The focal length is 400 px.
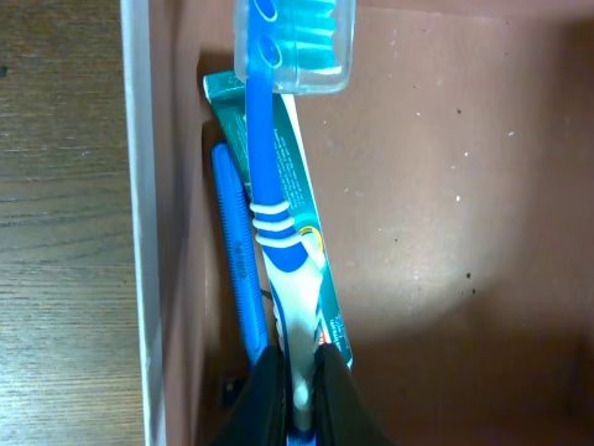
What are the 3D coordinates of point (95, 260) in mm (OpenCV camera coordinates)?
(-83, 16, 168)

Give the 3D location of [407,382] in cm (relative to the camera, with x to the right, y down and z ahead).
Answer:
(5.5, 7.9, 19.8)

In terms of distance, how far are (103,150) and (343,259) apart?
107mm

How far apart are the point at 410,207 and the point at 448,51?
0.213 ft

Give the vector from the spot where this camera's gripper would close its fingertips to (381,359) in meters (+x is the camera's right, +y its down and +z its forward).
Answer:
(0.040, 0.032, 0.098)

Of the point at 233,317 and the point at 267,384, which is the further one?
the point at 233,317

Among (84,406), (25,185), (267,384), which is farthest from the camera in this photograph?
(84,406)

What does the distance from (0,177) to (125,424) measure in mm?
122

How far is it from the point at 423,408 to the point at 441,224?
3.81 inches

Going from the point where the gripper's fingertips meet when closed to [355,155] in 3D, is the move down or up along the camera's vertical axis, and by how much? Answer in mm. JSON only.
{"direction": "up", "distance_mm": 62}

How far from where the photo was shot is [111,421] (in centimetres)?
18.8

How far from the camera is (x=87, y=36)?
146 mm

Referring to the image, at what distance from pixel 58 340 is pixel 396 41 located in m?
0.188

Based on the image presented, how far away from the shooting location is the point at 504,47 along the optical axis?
16.0 cm

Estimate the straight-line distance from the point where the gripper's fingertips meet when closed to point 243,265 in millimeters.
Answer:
64

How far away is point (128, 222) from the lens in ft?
0.541

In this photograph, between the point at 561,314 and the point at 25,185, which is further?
the point at 561,314

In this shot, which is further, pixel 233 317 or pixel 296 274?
pixel 233 317

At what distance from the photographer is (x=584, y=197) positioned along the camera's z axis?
0.181 m

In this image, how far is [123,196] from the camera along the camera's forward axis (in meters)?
0.162

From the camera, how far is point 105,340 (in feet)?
0.582

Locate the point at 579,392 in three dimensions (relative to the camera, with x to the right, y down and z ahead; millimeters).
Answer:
(145, 87, 200)

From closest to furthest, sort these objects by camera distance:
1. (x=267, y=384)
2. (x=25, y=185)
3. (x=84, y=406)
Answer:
(x=267, y=384)
(x=25, y=185)
(x=84, y=406)

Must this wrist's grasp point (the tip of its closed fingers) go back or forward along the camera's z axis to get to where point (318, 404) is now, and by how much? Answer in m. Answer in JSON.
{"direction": "back", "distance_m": 0.025}

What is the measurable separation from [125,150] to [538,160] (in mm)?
175

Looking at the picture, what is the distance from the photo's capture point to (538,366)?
203mm

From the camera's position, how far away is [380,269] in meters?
0.181
